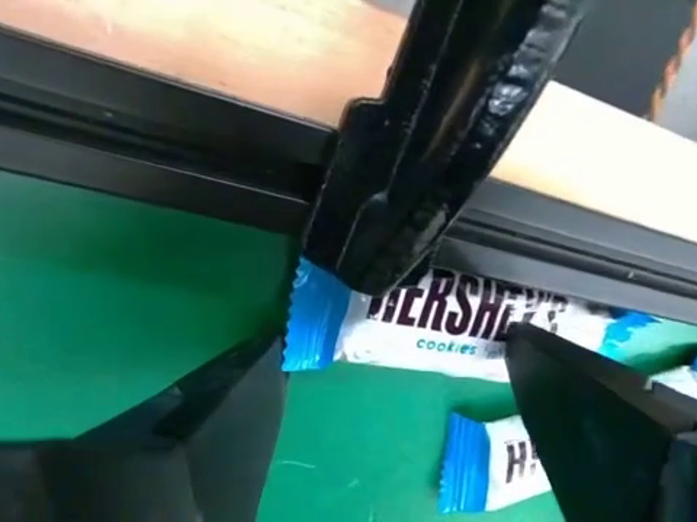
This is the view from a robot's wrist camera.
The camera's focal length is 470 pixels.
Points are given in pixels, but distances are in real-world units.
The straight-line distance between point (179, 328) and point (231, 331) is 1.1 centimeters.
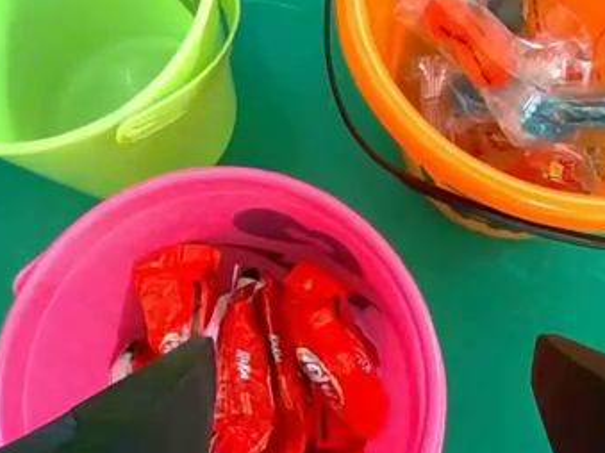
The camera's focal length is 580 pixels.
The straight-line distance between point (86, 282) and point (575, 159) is 19.5 centimeters.
